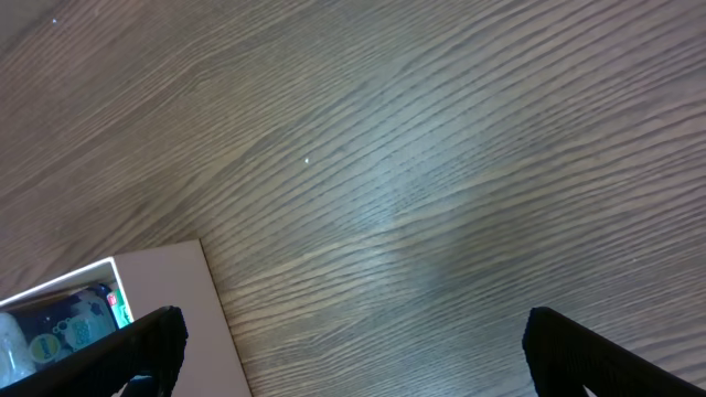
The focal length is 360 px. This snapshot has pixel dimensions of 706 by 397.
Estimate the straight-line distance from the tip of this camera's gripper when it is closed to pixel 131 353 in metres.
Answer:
0.050

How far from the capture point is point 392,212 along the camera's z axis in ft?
1.036

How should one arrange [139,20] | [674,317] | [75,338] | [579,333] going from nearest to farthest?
1. [579,333]
2. [674,317]
3. [75,338]
4. [139,20]

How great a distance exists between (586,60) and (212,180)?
0.346 meters

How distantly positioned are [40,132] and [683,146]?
2.064 feet

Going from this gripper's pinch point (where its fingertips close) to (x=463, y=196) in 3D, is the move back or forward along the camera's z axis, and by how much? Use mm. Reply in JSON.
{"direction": "forward", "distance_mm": 207}

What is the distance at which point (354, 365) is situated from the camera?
1.070 feet

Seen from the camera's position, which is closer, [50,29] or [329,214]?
[329,214]

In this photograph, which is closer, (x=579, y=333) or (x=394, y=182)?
(x=579, y=333)

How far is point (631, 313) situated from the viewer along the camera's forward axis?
0.274m

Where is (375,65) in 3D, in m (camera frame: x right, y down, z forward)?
(0.023, -0.117, 0.318)

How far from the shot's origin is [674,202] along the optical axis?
0.266 m

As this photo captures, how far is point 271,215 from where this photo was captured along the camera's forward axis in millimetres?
344

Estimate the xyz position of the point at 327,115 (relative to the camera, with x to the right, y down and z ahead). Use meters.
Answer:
(-0.021, -0.075, 0.329)

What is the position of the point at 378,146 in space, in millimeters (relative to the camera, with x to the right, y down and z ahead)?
(26, -45, 318)

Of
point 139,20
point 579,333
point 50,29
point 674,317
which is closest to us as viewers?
point 579,333

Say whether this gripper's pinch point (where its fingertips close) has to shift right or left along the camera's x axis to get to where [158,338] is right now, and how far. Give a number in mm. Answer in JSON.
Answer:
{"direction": "left", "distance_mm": 45}

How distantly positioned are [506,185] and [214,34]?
12.30 inches

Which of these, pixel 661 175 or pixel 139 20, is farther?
pixel 139 20

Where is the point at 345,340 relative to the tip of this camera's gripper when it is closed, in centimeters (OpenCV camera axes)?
(-0.3, 9.7, 23.3)

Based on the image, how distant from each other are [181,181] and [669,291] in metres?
0.435

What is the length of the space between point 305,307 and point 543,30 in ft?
1.028

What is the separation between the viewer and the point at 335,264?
1.079 ft

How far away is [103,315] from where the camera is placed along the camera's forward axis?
362 mm

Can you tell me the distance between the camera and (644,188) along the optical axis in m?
0.270

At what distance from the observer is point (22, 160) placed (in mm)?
421

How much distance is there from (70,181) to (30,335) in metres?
0.177
